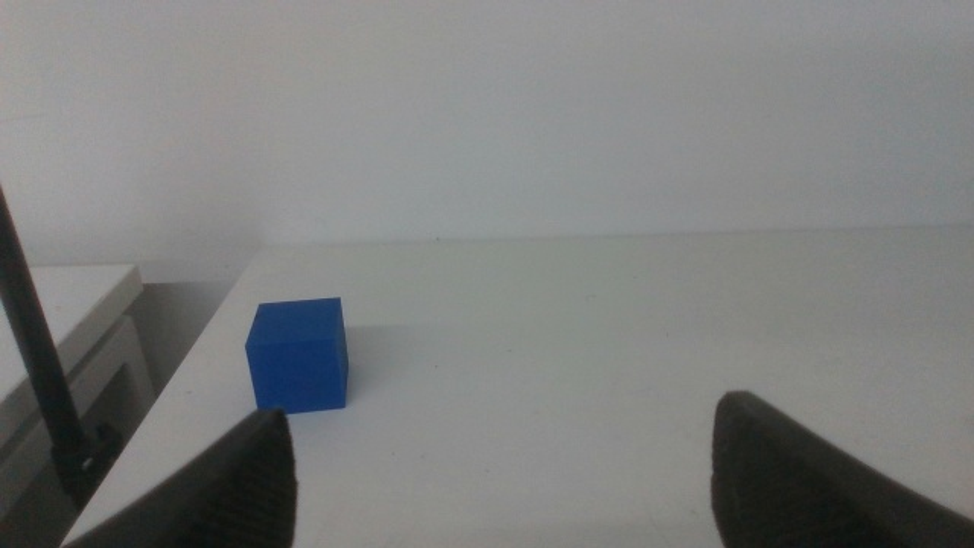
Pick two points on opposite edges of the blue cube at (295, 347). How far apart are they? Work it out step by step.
Actual span ≈ 6.8 cm
Endpoints: (292, 302), (301, 411)
Apparent span = √((301 − 292)² + (411 − 302)²) = 109 px
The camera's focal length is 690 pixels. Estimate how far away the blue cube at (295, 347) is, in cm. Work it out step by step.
Depth = focal length × actual span / apparent span = 690 × 6.8 / 109 = 43.0 cm
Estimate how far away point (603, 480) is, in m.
0.362
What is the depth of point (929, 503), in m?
0.081
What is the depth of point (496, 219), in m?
0.649
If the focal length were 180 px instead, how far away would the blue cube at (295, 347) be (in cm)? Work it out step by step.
Depth = focal length × actual span / apparent span = 180 × 6.8 / 109 = 11.2 cm
